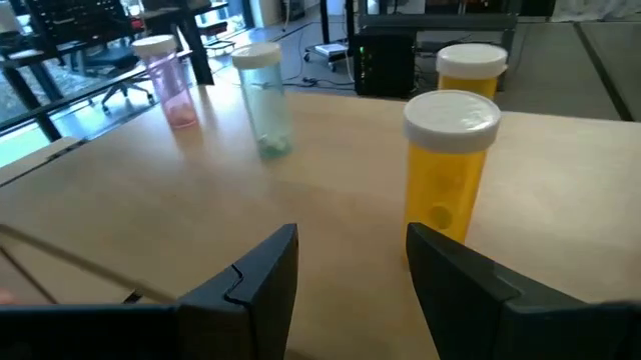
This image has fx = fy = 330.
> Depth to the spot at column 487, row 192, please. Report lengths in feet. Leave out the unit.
0.5
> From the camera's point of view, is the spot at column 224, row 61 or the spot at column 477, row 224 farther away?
spot at column 224, row 61
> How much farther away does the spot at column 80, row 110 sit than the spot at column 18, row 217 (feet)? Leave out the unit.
9.1
